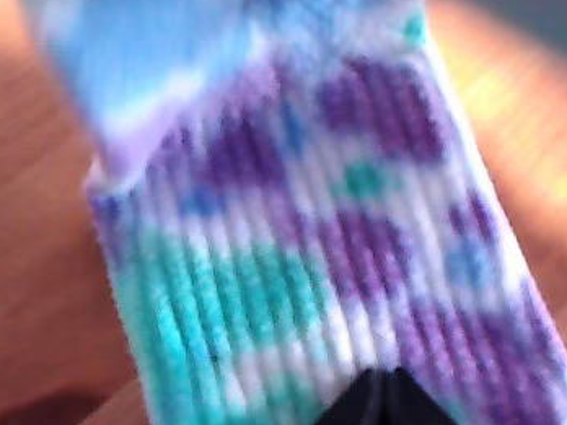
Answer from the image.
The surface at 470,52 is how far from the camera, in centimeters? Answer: About 16.5 centimeters from the camera.
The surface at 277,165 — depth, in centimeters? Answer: It's 14.2 centimeters away.
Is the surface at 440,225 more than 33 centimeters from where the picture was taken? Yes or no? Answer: no
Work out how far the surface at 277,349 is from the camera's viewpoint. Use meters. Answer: 0.131 meters, roughly.
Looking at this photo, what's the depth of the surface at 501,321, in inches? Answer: Roughly 5.2 inches from the viewpoint.
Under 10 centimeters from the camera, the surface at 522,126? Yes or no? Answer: no
